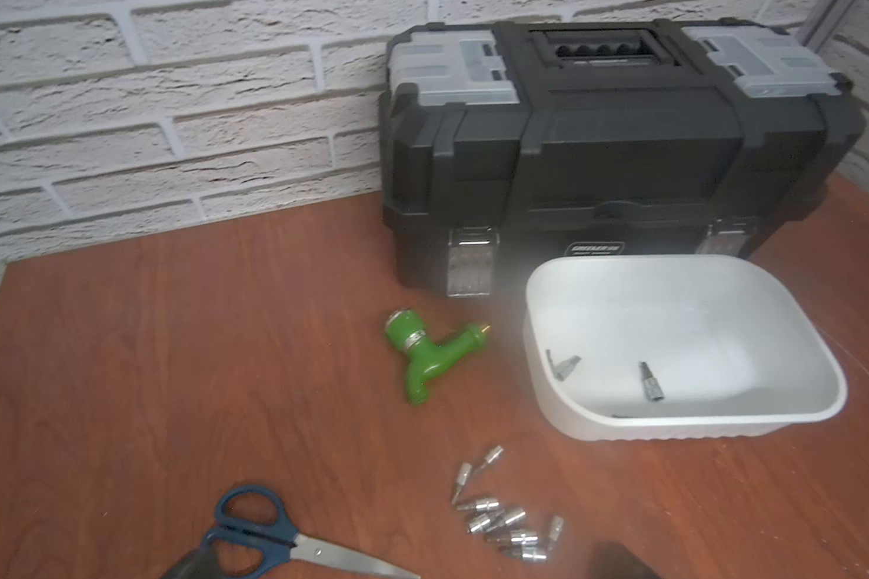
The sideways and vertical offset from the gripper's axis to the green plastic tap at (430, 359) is 0.020 meters to the right and 0.102 meters down.
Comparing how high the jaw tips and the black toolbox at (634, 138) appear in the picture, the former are lower.
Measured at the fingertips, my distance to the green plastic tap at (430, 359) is 0.281 meters.
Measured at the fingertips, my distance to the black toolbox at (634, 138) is 0.350 meters.
